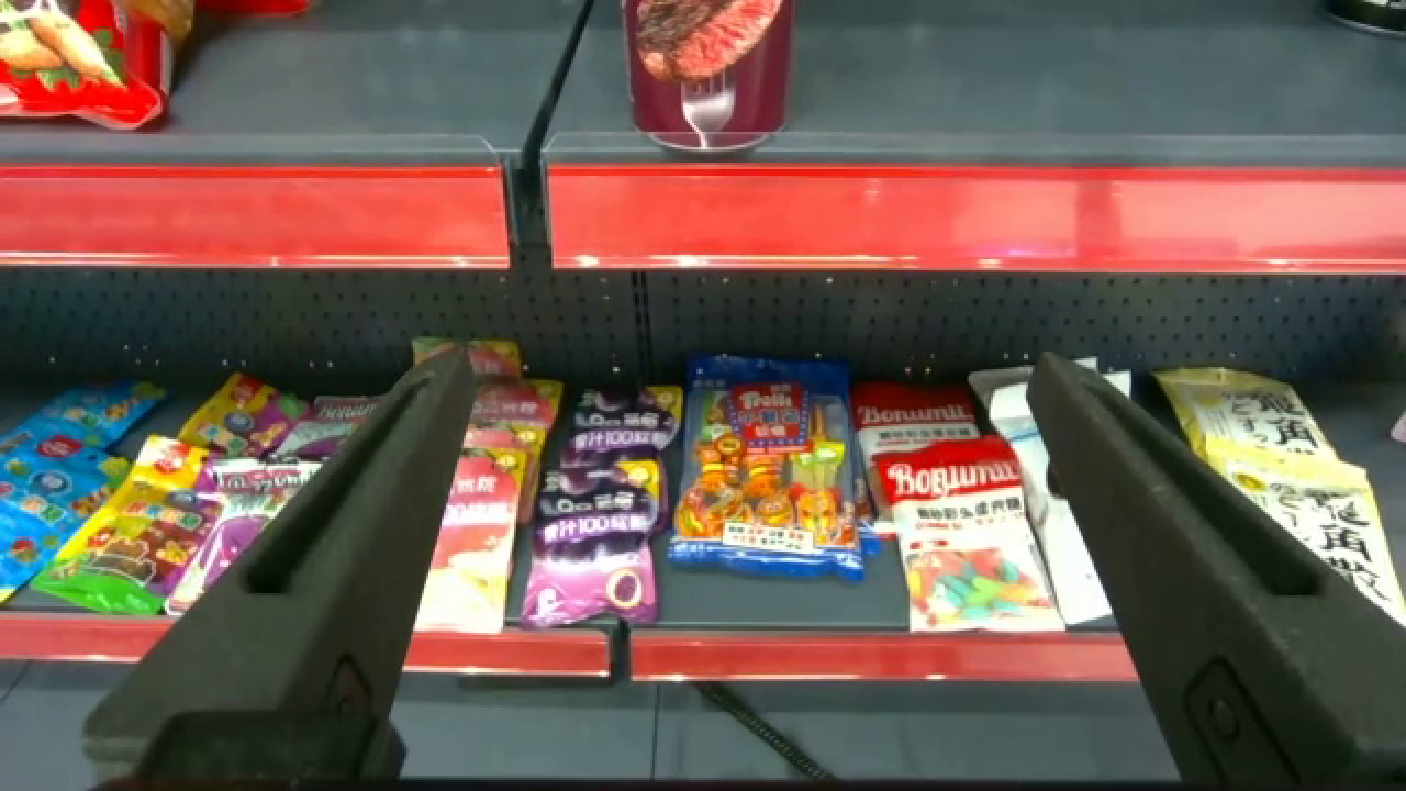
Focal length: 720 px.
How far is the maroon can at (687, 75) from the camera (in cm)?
27.7
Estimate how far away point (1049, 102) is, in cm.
31.3
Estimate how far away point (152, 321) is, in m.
0.775
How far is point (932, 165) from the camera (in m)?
0.277
